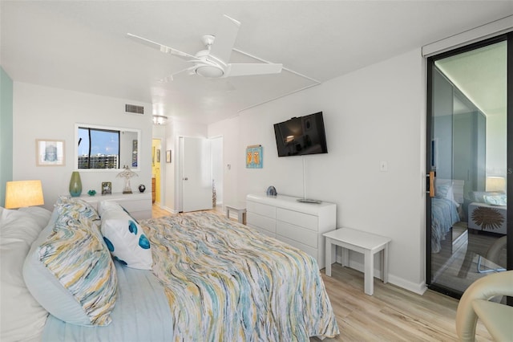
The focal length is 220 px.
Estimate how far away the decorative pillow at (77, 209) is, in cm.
185.4
